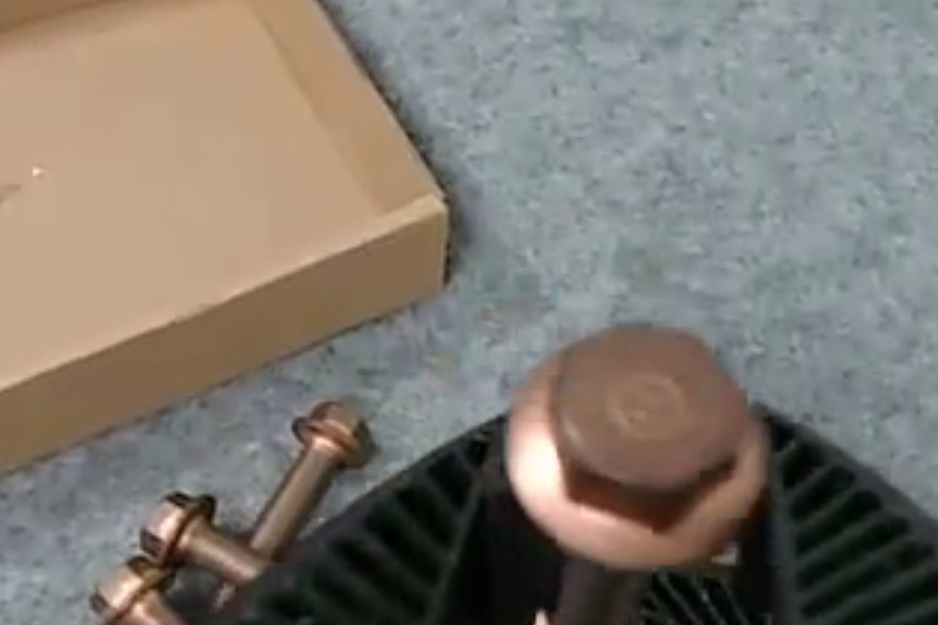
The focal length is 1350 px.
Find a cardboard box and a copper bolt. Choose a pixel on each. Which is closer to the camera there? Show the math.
Cardboard box: pixel (61, 165), depth ~ 42.1 cm
Copper bolt: pixel (180, 537), depth ~ 33.5 cm
Depths: 33.5 < 42.1
Answer: copper bolt
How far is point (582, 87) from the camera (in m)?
0.46
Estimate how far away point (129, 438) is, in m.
0.37
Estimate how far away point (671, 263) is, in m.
0.42
